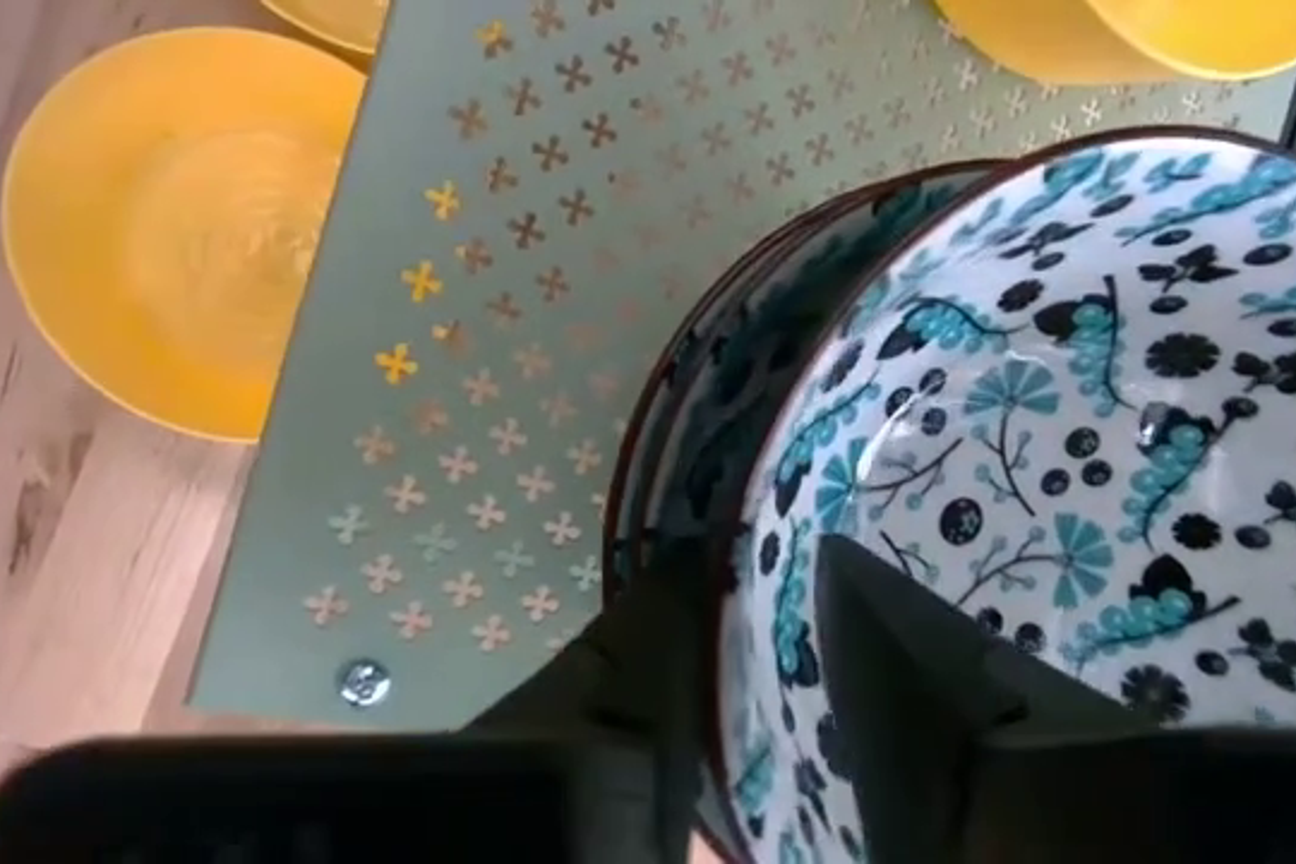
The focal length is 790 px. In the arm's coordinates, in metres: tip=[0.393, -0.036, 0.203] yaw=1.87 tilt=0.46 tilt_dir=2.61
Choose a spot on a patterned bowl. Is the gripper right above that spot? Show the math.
Patterned bowl: pixel (1114, 428)
Where the gripper would land: (646, 505)
Gap right in the picture ≈ 0.074 m
Gap up in the picture ≈ 0.018 m
Picture right, in the arm's axes = (cos(yaw), sin(yaw)) = (cos(1.87), sin(1.87)) = (-0.295, 0.956)
Picture up, in the arm's axes = (-sin(yaw), cos(yaw)) = (-0.956, -0.295)
Move = gap right × picture right + gap up × picture up = 0.074 × (-0.295, 0.956) + 0.018 × (-0.956, -0.295) = (-0.039, 0.065) m
Target = tip + move = (0.393, -0.036) + (-0.039, 0.065) = (0.354, 0.029) m
Distance to move = √((-0.039)² + 0.065²) = 0.076 m
Lined up (within 0.02 m)? 0.076 ≥ 0.02, so no
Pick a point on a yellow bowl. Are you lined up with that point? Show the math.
Yellow bowl: pixel (181, 142)
Where the gripper would land: (646, 505)
Gap right in the picture ≈ -0.115 m
Gap up in the picture ≈ 0.101 m
Picture right, in the arm's axes = (cos(yaw), sin(yaw)) = (cos(1.87), sin(1.87)) = (-0.295, 0.956)
Picture up, in the arm's axes = (-sin(yaw), cos(yaw)) = (-0.956, -0.295)
Move = gap right × picture right + gap up × picture up = -0.115 × (-0.295, 0.956) + 0.101 × (-0.956, -0.295) = (-0.063, -0.140) m
Target = tip + move = (0.393, -0.036) + (-0.063, -0.140) = (0.330, -0.176) m
Distance to move = √((-0.063)² + (-0.140)²) = 0.154 m
Lined up (within 0.02 m)? 0.154 ≥ 0.02, so no
